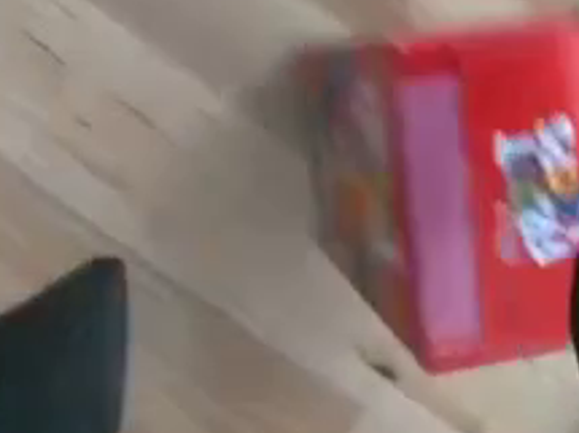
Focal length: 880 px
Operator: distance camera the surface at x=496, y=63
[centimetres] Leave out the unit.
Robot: 17.6
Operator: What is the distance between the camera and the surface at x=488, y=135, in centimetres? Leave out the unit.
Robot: 17.8
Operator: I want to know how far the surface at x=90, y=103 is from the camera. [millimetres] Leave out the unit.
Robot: 283
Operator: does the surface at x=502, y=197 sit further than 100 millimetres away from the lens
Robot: yes
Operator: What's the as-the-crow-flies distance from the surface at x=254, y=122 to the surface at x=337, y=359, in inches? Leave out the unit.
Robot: 3.5
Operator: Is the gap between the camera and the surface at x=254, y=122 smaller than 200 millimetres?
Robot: no
